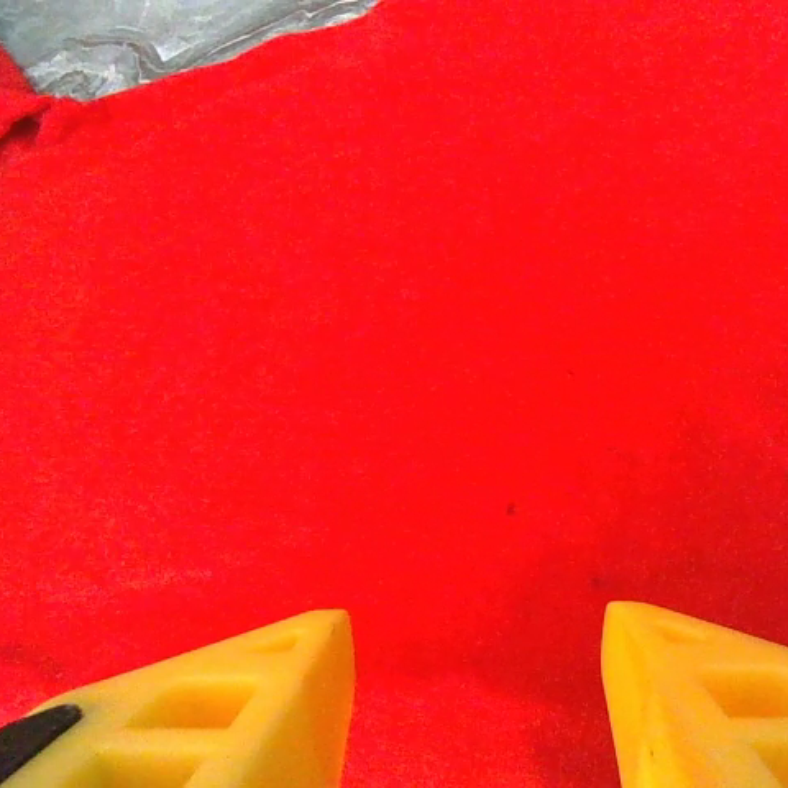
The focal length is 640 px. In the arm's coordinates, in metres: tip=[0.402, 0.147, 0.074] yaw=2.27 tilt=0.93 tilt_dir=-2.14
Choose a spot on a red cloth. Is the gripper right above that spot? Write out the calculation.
Red cloth: pixel (460, 324)
Going straight down, the gripper lands at: (568, 651)
Offset right in the image ≈ -0.022 m
Offset up in the image ≈ 0.084 m
Image right, in the arm's axes = (cos(yaw), sin(yaw)) = (cos(2.27), sin(2.27)) = (-0.644, 0.765)
Image up, in the arm's axes = (-sin(yaw), cos(yaw)) = (-0.765, -0.644)
Move = offset right × image right + offset up × image up = -0.022 × (-0.644, 0.765) + 0.084 × (-0.765, -0.644) = (-0.050, -0.071) m
Goal = tip + move = (0.402, 0.147) + (-0.050, -0.071) = (0.352, 0.076) m
Distance to move = √((-0.050)² + (-0.071)²) = 0.087 m
Lined up (within 0.02 m)? 0.087 ≥ 0.02, so no
